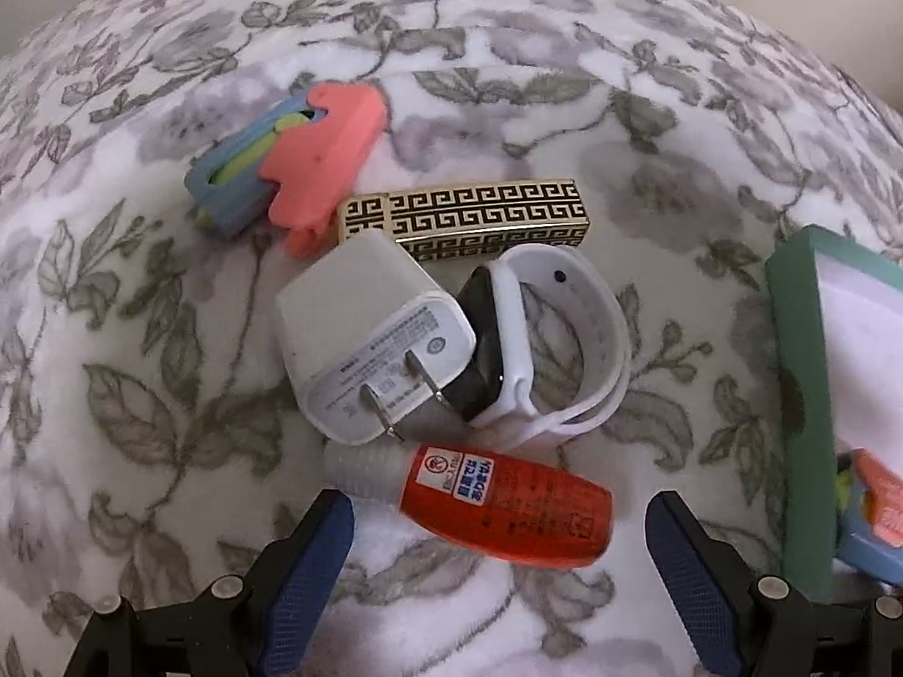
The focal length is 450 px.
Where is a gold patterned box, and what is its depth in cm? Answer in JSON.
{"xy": [468, 215], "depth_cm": 13.2}
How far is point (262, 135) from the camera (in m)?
0.13
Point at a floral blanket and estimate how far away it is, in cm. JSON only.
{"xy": [132, 388], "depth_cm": 11.5}
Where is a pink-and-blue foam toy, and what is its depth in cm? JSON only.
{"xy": [294, 162], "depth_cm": 12.5}
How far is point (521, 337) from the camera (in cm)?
10.4
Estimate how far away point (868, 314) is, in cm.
16.6
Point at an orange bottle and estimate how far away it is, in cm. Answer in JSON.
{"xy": [519, 512], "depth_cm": 10.4}
